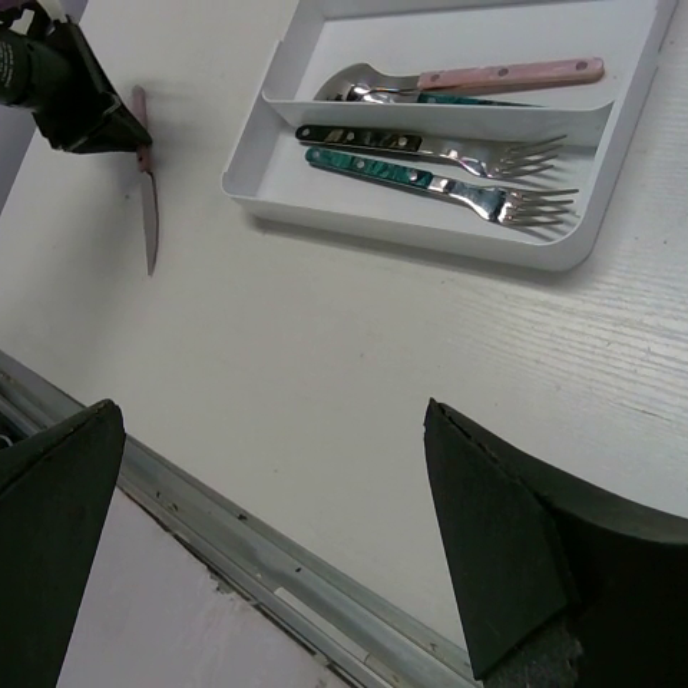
> Give me the range from the camera to the tray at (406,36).
A: 422 mm B: 235 mm
A
> Which way is the tray from the fingertips, left or right, and how far?
A: left by 87 mm B: right by 87 mm
B
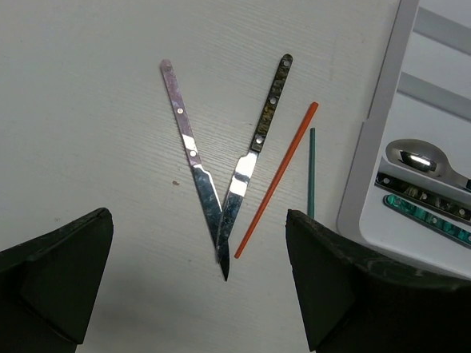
> Give me the range from the camera to the orange chopstick.
A: 588 mm B: 345 mm
B
> Which way is the spoon from the fingertips, left or right, and how far?
A: left by 236 mm B: right by 236 mm
B
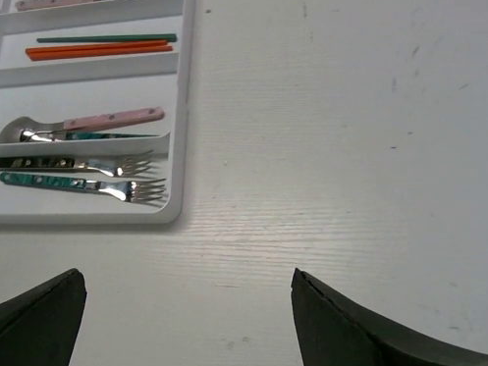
> Give me the range from the camera to the spoon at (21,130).
A: 1978 mm B: 1204 mm C: 446 mm D: 733 mm
C
> Which way is the green chopstick at (171,37) from the fingertips, left or right, and how far?
A: left by 34 mm B: right by 34 mm
A
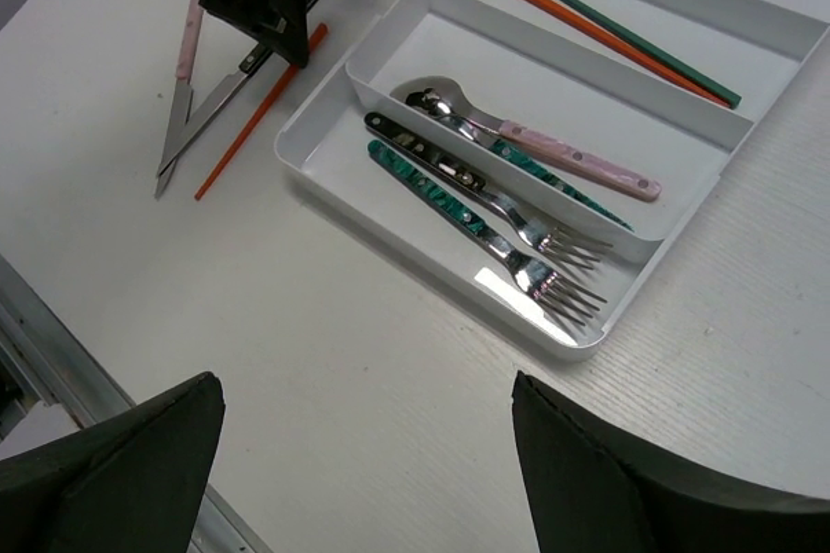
> Give me the range from the camera to the green chopstick at (717,91).
A: 359 mm B: 49 mm C: 95 mm D: 185 mm
A
> Which way is the spoon from the fingertips, left or right, and how far?
A: right by 39 mm B: left by 39 mm
A
